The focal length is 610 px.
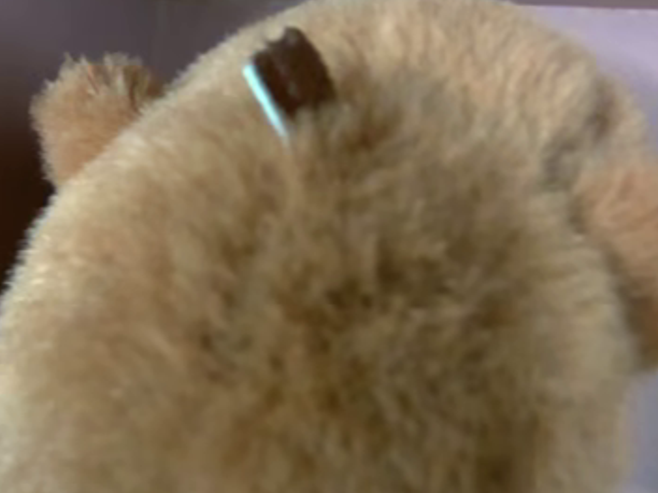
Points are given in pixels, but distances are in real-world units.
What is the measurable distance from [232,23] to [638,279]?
10.2 centimetres

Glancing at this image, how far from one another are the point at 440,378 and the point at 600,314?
17 mm

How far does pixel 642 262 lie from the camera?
0.06 meters

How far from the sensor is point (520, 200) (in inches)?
2.43

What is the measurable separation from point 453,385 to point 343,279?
14 mm

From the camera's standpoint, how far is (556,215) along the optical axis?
6.2cm

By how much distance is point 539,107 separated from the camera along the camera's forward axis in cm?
6.5

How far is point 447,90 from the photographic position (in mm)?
65

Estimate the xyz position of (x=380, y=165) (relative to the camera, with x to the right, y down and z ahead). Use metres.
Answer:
(0.005, -0.008, 0.062)

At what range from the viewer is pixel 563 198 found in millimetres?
63

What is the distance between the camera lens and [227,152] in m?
0.06

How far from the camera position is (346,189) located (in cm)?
6.1

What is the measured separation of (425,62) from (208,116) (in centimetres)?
2.4

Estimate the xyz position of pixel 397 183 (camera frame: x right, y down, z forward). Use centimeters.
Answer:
(0.7, -0.6, 6.1)

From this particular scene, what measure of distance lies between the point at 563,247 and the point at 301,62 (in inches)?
1.25

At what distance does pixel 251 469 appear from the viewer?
5.3cm

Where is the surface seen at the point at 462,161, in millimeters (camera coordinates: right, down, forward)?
(13, -9, 63)
